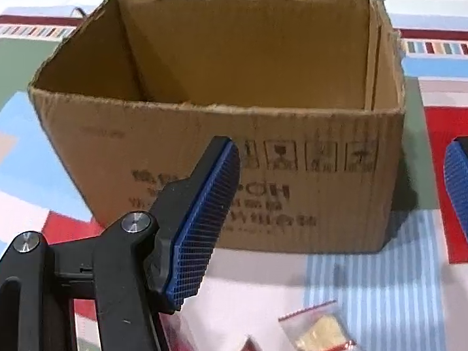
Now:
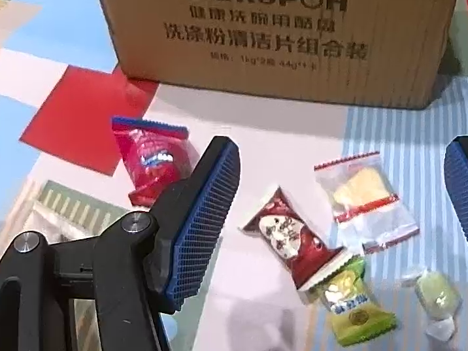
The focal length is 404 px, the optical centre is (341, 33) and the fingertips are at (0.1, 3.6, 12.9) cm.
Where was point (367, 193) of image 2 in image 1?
[326, 340]
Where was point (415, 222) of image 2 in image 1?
out of view
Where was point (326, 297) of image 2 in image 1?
out of view
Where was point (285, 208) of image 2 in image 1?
out of view
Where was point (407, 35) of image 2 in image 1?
[351, 207]
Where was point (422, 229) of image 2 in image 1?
out of view
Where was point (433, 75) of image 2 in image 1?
[384, 222]
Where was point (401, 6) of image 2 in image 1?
[341, 191]
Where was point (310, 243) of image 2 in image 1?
out of view
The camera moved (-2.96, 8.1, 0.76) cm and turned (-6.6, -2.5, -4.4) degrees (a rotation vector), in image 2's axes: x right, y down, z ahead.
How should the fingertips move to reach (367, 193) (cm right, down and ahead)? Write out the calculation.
Same point in image 1: (326, 340)
Lens distortion: too large to triangulate
Depth ≈ 22.3 cm
Right of the camera ≈ 1.5 cm
Down from the camera ≈ 9.3 cm
Offset = (right, down, depth) - fingertips = (1.5, 9.3, 22.3) - (0.1, 3.6, 12.9) = (1.4, 5.7, 9.4) cm
Between the fingers? no
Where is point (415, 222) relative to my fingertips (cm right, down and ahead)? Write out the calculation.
Same point in image 1: out of view, so can't triangulate
Depth ≈ 21.3 cm
Right of the camera ≈ 4.2 cm
Down from the camera ≈ 10.9 cm
Offset = (right, down, depth) - fingertips = (4.2, 10.9, 21.3) - (0.1, 3.6, 12.9) = (4.1, 7.3, 8.4) cm
Between the fingers? no
